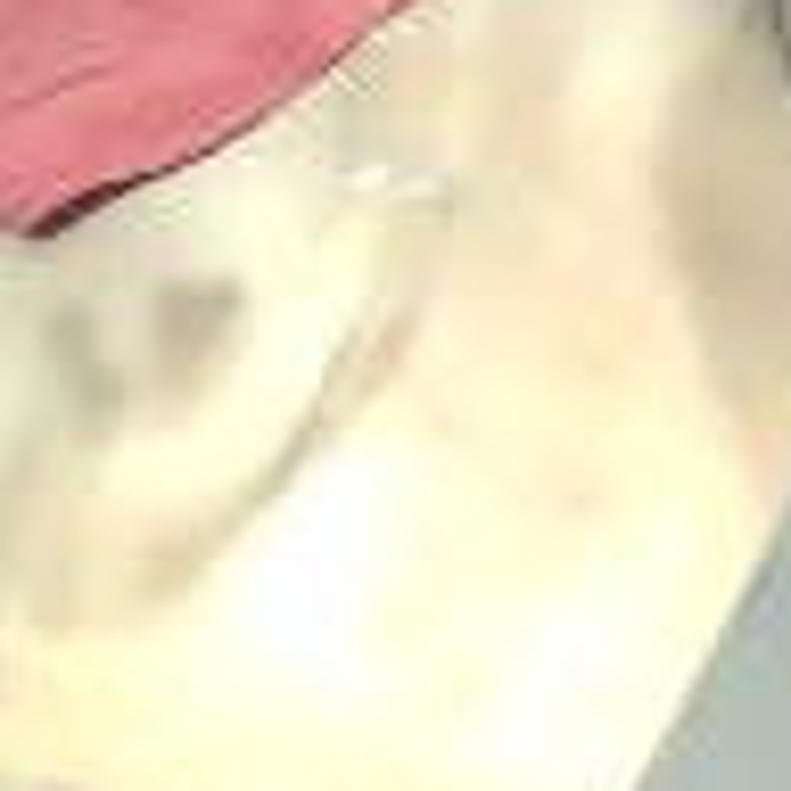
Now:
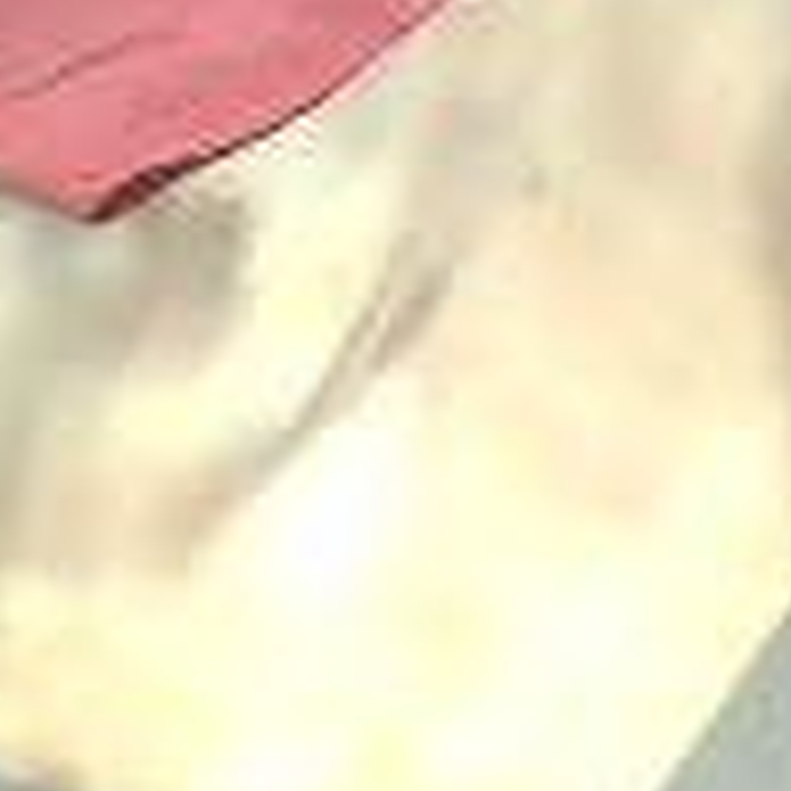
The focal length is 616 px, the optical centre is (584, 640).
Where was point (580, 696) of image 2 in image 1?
[552, 685]
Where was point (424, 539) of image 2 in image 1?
[383, 541]
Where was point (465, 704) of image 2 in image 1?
[439, 701]
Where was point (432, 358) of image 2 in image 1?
[376, 373]
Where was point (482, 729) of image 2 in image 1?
[458, 725]
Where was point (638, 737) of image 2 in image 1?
[615, 724]
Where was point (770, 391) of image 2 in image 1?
[702, 374]
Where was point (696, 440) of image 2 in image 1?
[635, 427]
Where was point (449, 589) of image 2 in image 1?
[411, 587]
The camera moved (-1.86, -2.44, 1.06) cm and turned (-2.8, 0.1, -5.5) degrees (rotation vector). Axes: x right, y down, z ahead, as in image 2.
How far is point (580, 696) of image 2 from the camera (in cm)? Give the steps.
Match in image 1: (552, 685)
Lens distortion: small
Without the rotation = (552, 685) rotated by (2.8, -0.1, 5.5) degrees = (548, 652)
Disparity in y = 652 − 696 = -44 px
Pixels from centre = 652 − 640 = 12 px
Depth = (focal length × move down − pixels from centre × move ahead) ÷ disparity = (616 × (-2.44) − 12 × 1.06) ÷ (-44) = (-1503.04 − 12.72) ÷ (-44) = -1515.76 ÷ (-44) = 34.4 cm
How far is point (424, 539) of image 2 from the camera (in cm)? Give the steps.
Match in image 1: (383, 541)
Lens distortion: small
Without the rotation = (383, 541) rotated by (2.8, -0.1, 5.5) degrees = (392, 491)
Disparity in y = 491 − 539 = -48 px
Pixels from centre = 491 − 640 = -149 px
Depth = (focal length × move down − pixels from centre × move ahead) ÷ disparity = (616 × (-2.44) − (-149) × 1.06) ÷ (-48) = (-1503.04 − (-157.94)) ÷ (-48) = -1345.1 ÷ (-48) = 28.0 cm
